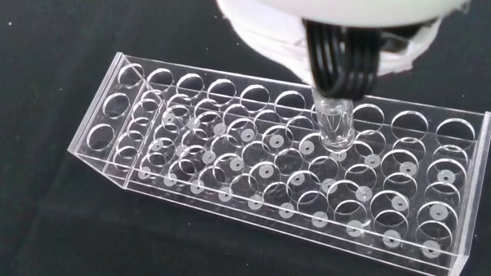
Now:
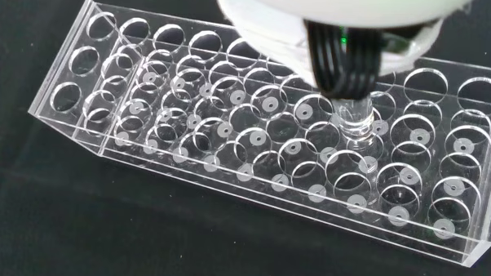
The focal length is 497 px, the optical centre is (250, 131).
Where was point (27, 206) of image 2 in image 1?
[58, 234]
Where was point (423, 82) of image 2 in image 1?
[408, 123]
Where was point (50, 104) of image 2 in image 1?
[86, 143]
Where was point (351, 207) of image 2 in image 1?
[350, 230]
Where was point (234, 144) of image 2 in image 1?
[248, 176]
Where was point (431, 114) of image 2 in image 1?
[415, 149]
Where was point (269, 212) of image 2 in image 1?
[277, 237]
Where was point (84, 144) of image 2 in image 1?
[112, 177]
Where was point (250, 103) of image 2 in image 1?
[261, 141]
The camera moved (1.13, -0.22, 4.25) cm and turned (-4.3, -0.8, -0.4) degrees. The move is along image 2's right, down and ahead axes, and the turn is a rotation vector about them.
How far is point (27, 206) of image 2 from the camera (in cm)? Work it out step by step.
Same point in image 1: (58, 234)
Lens distortion: small
Corrected for the turn = (58, 234) rotated by (4.3, 0.8, 0.4) degrees = (68, 194)
Shift in x = 68 − 27 = 41 px
Pixels from centre = 68 − 250 = -182 px
Depth = (focal length × move right − pixels from centre × move ahead) / shift = (497 × 1.13 − (-182) × 4.25) / 41 = (561.61 − (-773.5)) / 41 = 1335.11 / 41 = 32.6 cm
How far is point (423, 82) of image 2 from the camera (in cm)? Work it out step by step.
Same point in image 1: (408, 123)
Lens distortion: small
Corrected for the turn = (408, 123) rotated by (4.3, 0.8, 0.4) degrees = (417, 87)
Shift in x = 417 − 423 = -6 px, too small to triangulate
Depth by eye ≈ 28.1 cm
